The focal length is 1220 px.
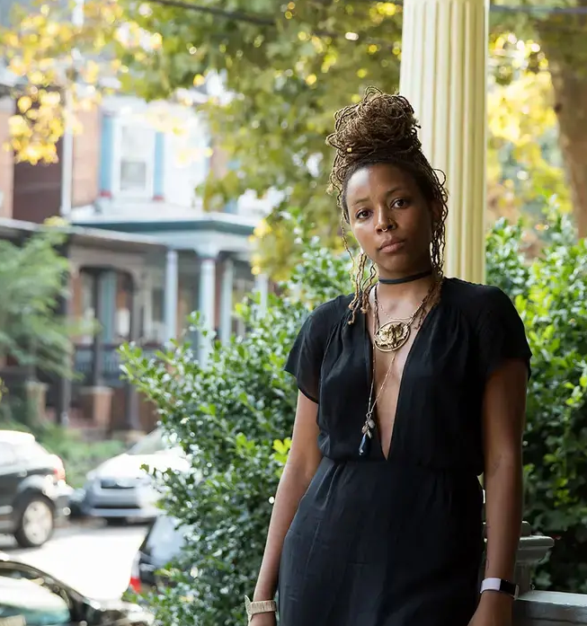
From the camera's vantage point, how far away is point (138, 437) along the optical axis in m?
20.2

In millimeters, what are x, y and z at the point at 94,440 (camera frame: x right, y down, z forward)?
(-3219, 2069, 19847)

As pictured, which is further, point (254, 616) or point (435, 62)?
point (435, 62)

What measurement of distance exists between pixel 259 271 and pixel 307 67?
185cm

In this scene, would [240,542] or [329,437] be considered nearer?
[329,437]

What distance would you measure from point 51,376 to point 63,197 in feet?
11.5

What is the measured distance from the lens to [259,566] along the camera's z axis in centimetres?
467

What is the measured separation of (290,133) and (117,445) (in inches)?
424

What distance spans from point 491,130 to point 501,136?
0.91 ft

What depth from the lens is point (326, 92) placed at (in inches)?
359

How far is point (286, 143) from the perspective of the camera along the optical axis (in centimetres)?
944

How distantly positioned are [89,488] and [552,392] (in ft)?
38.2

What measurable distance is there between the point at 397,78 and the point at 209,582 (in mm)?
5498

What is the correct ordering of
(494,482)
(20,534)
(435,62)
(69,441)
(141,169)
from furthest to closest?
(141,169)
(69,441)
(20,534)
(435,62)
(494,482)

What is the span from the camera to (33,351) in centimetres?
1882

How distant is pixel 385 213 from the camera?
7.05ft

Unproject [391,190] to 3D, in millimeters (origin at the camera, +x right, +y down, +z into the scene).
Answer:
(173, -216, 2155)

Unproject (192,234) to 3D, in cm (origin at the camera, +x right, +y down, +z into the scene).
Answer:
(-182, -141, 2209)

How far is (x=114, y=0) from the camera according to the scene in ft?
39.6

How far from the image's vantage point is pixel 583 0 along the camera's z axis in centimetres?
948

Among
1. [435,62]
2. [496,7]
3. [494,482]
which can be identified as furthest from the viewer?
[496,7]

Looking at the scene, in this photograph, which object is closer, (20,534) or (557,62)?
(557,62)

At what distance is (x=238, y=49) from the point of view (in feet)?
30.5
